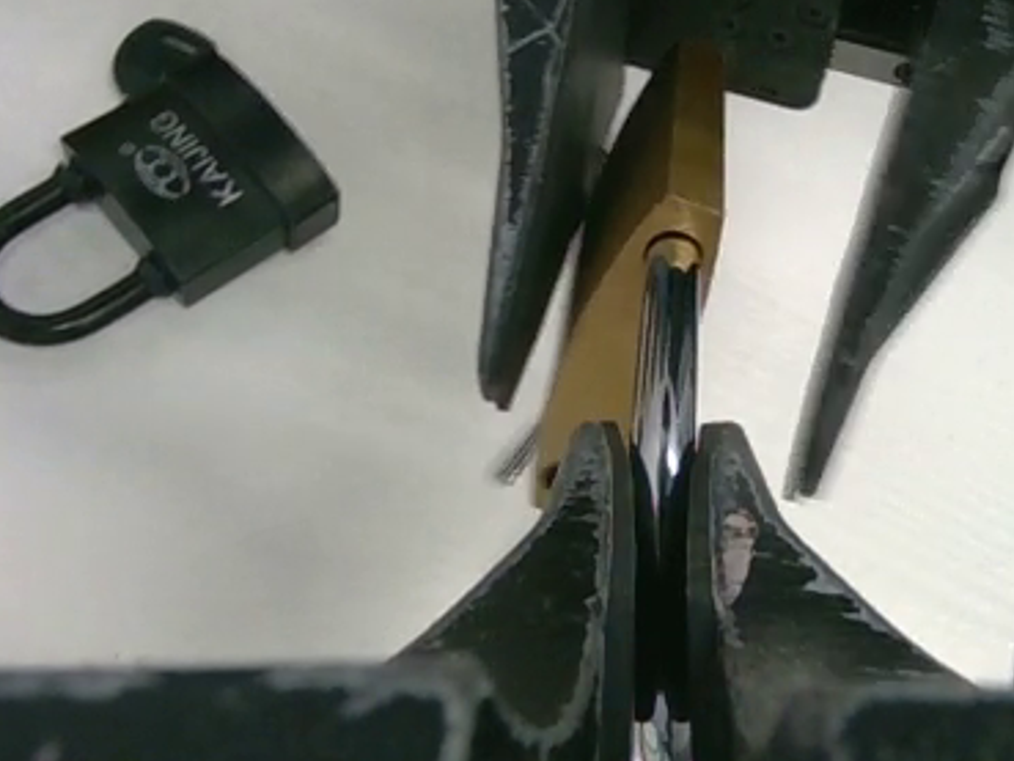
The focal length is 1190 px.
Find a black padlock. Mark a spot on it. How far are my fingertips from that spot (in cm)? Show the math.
Where the fingertips would meet: at (670, 444), depth ≈ 14.9 cm
Black padlock: at (193, 166), depth ≈ 30.2 cm
Ahead = object depth - fingertip depth = 30.2 - 14.9 = 15.3 cm
Right of the fingertips ≈ -12.4 cm
Down from the fingertips ≈ -5.2 cm
Total distance = sqrt(ahead^2 + right^2 + down^2) = sqrt(15.3^2 + (-12.4)^2 + (-5.2)^2) = 20.4 cm
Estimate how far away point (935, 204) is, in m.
0.170
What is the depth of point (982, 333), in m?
0.395
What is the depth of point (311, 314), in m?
0.321
